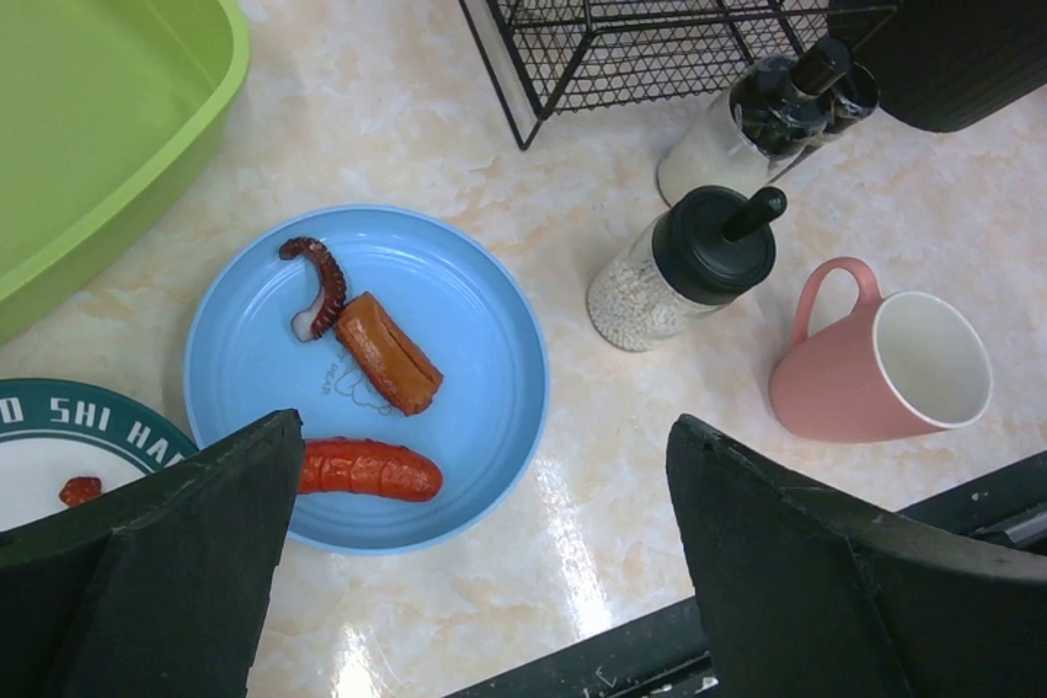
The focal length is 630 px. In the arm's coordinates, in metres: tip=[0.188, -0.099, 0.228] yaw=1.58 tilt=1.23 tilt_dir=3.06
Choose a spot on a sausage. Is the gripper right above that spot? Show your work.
Sausage: at (362, 466)
Spot straight below the gripper: (384, 512)
Gap right in the image ≈ -0.015 m
Gap up in the image ≈ 0.022 m
Image right, in the arm's axes = (cos(yaw), sin(yaw)) = (cos(1.58), sin(1.58)) = (-0.009, 1.000)
Image up, in the arm's axes = (-sin(yaw), cos(yaw)) = (-1.000, -0.009)
Move = gap right × image right + gap up × image up = -0.015 × (-0.009, 1.000) + 0.022 × (-1.000, -0.009) = (-0.022, -0.015) m
New position = tip + move = (0.188, -0.099) + (-0.022, -0.015) = (0.166, -0.114) m
Length of the move = √((-0.022)² + (-0.015)²) = 0.027 m
Lined up (within 0.02 m)? 0.027 ≥ 0.02, so no
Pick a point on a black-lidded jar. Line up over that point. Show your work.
Black-lidded jar: at (697, 261)
Spot straight below the gripper: (384, 512)
Gap right in the image ≈ 0.142 m
Gap up in the image ≈ 0.121 m
Image right, in the arm's axes = (cos(yaw), sin(yaw)) = (cos(1.58), sin(1.58)) = (-0.009, 1.000)
Image up, in the arm's axes = (-sin(yaw), cos(yaw)) = (-1.000, -0.009)
Move = gap right × image right + gap up × image up = 0.142 × (-0.009, 1.000) + 0.121 × (-1.000, -0.009) = (-0.122, 0.141) m
New position = tip + move = (0.188, -0.099) + (-0.122, 0.141) = (0.066, 0.042) m
Length of the move = √((-0.122)² + 0.141²) = 0.186 m
Lined up before moving (within 0.02 m)? 0.186 ≥ 0.02, so no
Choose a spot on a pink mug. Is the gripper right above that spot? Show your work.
Pink mug: at (886, 378)
Spot straight below the gripper: (384, 512)
Gap right in the image ≈ 0.257 m
Gap up in the image ≈ 0.069 m
Image right, in the arm's axes = (cos(yaw), sin(yaw)) = (cos(1.58), sin(1.58)) = (-0.009, 1.000)
Image up, in the arm's axes = (-sin(yaw), cos(yaw)) = (-1.000, -0.009)
Move = gap right × image right + gap up × image up = 0.257 × (-0.009, 1.000) + 0.069 × (-1.000, -0.009) = (-0.071, 0.256) m
New position = tip + move = (0.188, -0.099) + (-0.071, 0.256) = (0.117, 0.157) m
Length of the move = √((-0.071)² + 0.256²) = 0.266 m
Lined up (within 0.02 m)? 0.266 ≥ 0.02, so no
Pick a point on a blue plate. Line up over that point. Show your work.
Blue plate: at (448, 294)
Spot straight below the gripper: (384, 512)
Gap right in the image ≈ 0.032 m
Gap up in the image ≈ 0.134 m
Image right, in the arm's axes = (cos(yaw), sin(yaw)) = (cos(1.58), sin(1.58)) = (-0.009, 1.000)
Image up, in the arm's axes = (-sin(yaw), cos(yaw)) = (-1.000, -0.009)
Move = gap right × image right + gap up × image up = 0.032 × (-0.009, 1.000) + 0.134 × (-1.000, -0.009) = (-0.134, 0.031) m
New position = tip + move = (0.188, -0.099) + (-0.134, 0.031) = (0.054, -0.068) m
Length of the move = √((-0.134)² + 0.031²) = 0.138 m
Lined up before moving (within 0.02 m)? 0.138 ≥ 0.02, so no
